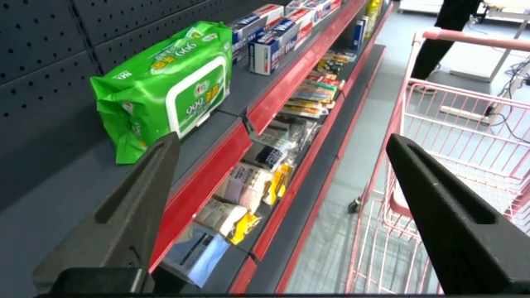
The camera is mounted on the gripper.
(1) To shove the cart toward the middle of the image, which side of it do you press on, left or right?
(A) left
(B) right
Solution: B
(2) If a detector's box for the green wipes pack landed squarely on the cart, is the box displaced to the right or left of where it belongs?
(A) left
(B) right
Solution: B
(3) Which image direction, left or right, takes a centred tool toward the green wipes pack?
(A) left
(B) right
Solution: A
